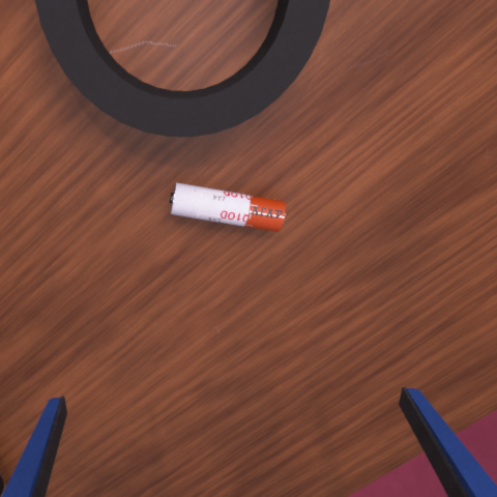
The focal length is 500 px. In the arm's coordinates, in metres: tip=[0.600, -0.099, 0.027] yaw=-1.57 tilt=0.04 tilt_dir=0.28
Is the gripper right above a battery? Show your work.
Battery: at (227, 207)
Where the gripper would land: (209, 214)
Gap right in the picture ≈ 0.007 m
Gap up in the picture ≈ 0.008 m
Picture right, in the arm's axes = (cos(yaw), sin(yaw)) = (cos(-1.57), sin(-1.57)) = (0.001, -1.000)
Picture up, in the arm's axes = (-sin(yaw), cos(yaw)) = (1.000, 0.001)
Move = gap right × picture right + gap up × picture up = 0.007 × (0.001, -1.000) + 0.008 × (1.000, 0.001) = (0.008, -0.007) m
New position = tip + move = (0.600, -0.099) + (0.008, -0.007) = (0.608, -0.106) m
Distance to move = √(0.008² + (-0.007)²) = 0.011 m
Lined up (within 0.02 m)? 0.011 < 0.02, so yes
